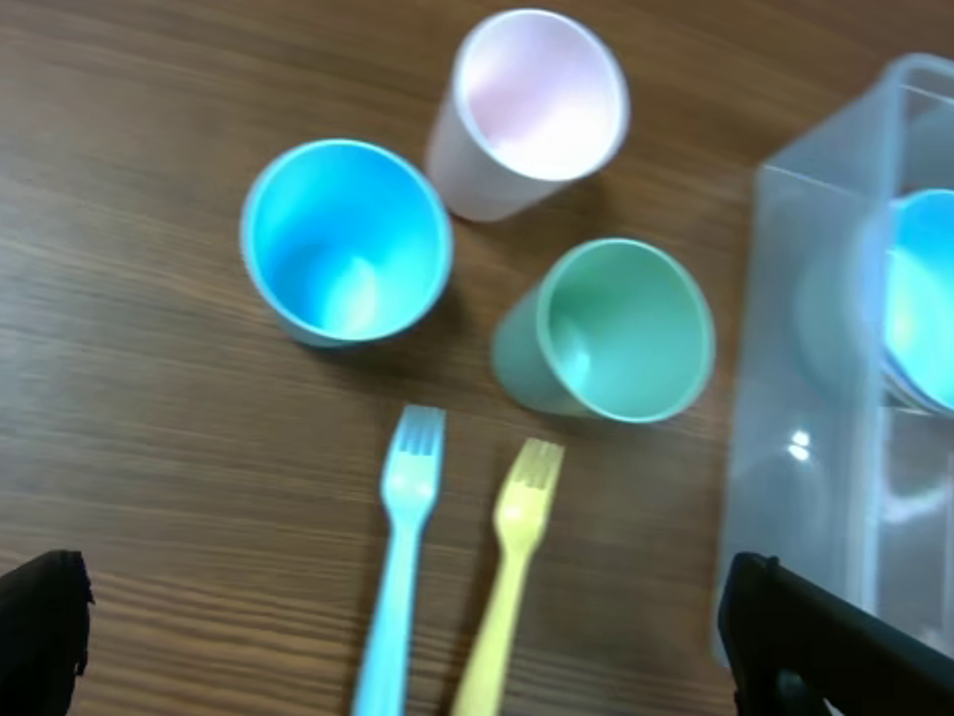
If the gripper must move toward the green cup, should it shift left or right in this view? Right
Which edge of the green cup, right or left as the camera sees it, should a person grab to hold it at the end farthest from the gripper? Right
